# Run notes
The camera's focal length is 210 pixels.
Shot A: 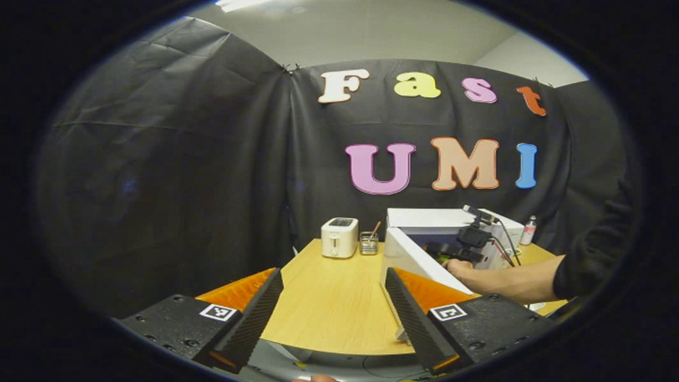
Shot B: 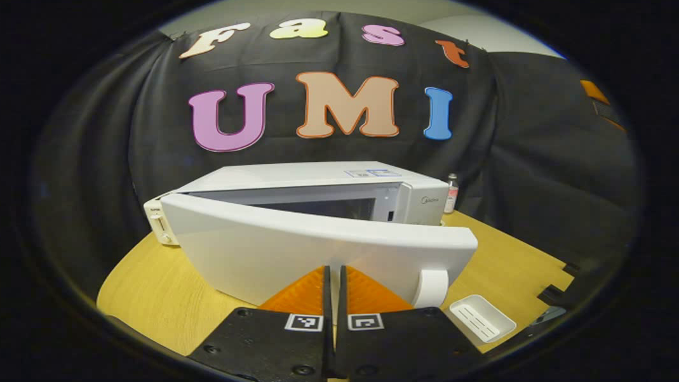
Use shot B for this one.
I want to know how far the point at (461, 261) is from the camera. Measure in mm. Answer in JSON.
{"estimate_mm": 130}

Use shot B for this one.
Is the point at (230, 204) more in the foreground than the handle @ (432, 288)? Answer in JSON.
{"estimate": false}

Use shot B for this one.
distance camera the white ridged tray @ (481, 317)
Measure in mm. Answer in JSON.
{"estimate_mm": 215}

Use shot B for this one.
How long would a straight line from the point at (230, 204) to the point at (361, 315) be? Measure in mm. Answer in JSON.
{"estimate_mm": 154}

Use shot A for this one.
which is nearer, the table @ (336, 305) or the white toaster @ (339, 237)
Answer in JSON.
{"estimate": "table"}

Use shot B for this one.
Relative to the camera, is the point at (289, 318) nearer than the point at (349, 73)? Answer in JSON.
{"estimate": true}

